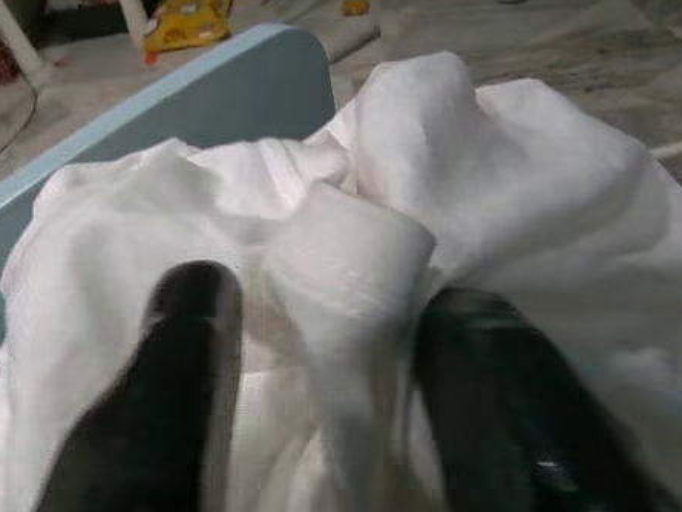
If I'm looking through this camera, how far away is the spot at pixel (570, 253), in inches? Round it. Write numbers in words.
five inches

If I'm looking through this camera, how far away is the spot at pixel (396, 339), in inches? Round it. Write numbers in words.
four inches

If I'm looking through this camera, how far away is the spot at pixel (124, 236), in inches? Round it. Write numbers in words.
six inches

If I'm looking through this camera, how far away is the spot at pixel (503, 180), in inches? Round it. Write numbers in words.
five inches

If I'm looking through this camera, how far away is the spot at pixel (417, 203), in inches? Round it. Write numbers in words.
four inches

If I'm looking through this camera, how far away is the spot at pixel (339, 262), in inches? Round it. Write numbers in words.
four inches

Is the spot at pixel (192, 400) in excess of 4 inches from the lens? Return a boolean.
false

If you stretched a string from the spot at pixel (124, 236) straight to the spot at pixel (570, 253), how long would it be, in inches? Round it. Write numbers in words.
four inches

